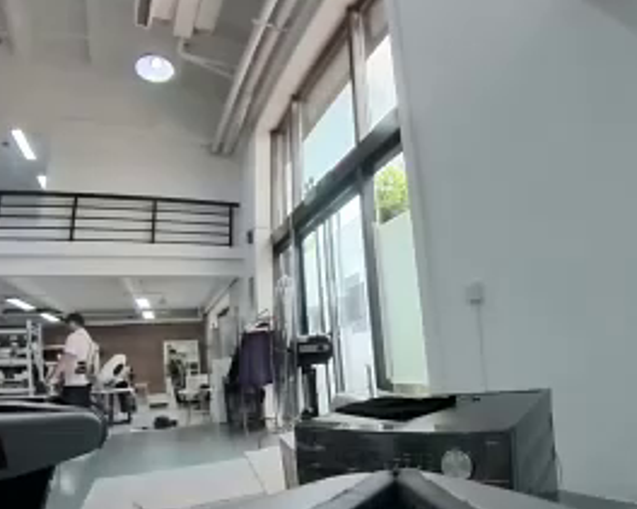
[request] Tell me how far into the scene the distant machine at column 430, row 433 sits, measured from the camera. Spell it out.
[reply] sixty-five centimetres
[request] Which is nearer to us in this shot, point column 399, row 80 or point column 384, row 20?
[reply] point column 399, row 80
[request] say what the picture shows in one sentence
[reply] A tall, bright workshop-like room with big windows on the right, a dark boxy appliance in the foreground and a person in a white top further back.
[request] Out of point column 305, row 203 and point column 604, row 430, which is closer in?
[reply] point column 604, row 430
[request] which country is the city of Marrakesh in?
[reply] Morocco
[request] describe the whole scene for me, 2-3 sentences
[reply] This is a high-ceilinged indoor space with white walls, a black-railed upper level and tall windows letting in daylight. A dark box-shaped unit with a round knob sits close to the camera, and clothes hang near the windows. In the back left, someone stands by shelves and cluttered work areas under ceiling lights.
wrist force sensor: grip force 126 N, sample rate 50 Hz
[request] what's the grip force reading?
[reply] 126 N
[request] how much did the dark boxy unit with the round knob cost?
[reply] Can't tell its price from the photo.
